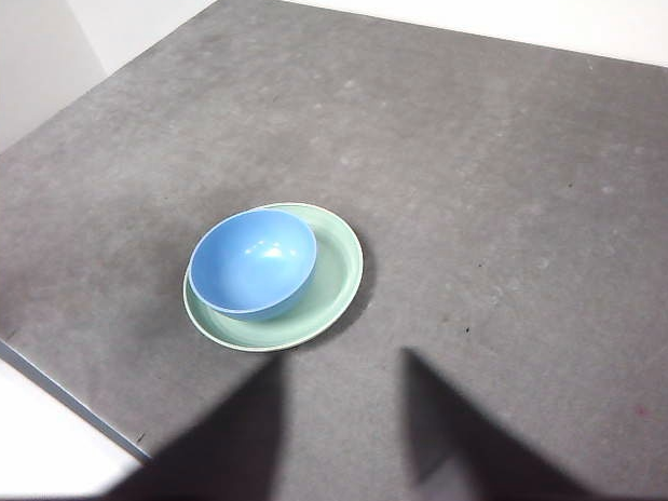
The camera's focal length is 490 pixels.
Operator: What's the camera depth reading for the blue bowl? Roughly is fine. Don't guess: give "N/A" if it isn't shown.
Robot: About 558 mm.
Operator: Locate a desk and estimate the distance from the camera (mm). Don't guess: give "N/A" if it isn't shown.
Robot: (473, 186), 605 mm
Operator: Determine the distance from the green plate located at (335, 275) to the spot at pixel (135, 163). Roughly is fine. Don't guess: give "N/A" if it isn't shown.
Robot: About 378 mm.
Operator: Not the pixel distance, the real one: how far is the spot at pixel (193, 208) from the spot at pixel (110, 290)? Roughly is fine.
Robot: About 145 mm.
